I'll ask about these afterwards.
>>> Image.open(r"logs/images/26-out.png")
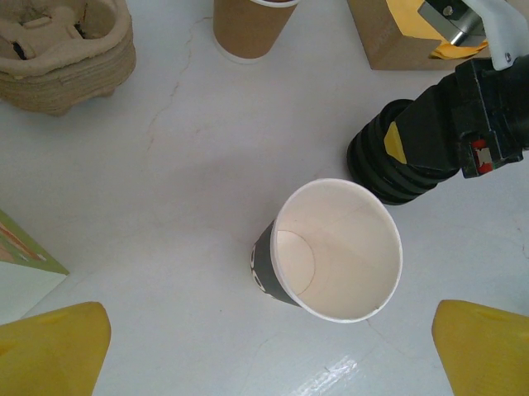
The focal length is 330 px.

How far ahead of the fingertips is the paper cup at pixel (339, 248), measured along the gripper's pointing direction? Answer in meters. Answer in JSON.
{"result_m": 0.151}
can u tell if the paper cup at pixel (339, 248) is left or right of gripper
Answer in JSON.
{"result": "right"}
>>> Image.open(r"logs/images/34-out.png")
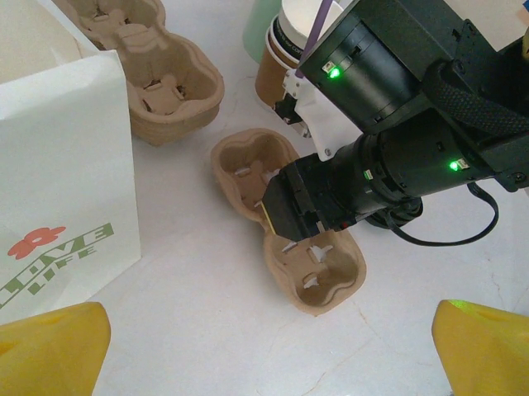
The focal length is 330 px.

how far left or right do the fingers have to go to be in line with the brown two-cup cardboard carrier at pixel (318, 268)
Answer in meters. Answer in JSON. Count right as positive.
{"right_m": 0.060}
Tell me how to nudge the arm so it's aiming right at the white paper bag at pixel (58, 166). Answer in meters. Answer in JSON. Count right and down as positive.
{"right_m": -0.075, "down_m": -0.032}
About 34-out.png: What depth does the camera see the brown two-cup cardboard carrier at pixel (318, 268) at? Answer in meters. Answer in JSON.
{"result_m": 0.382}
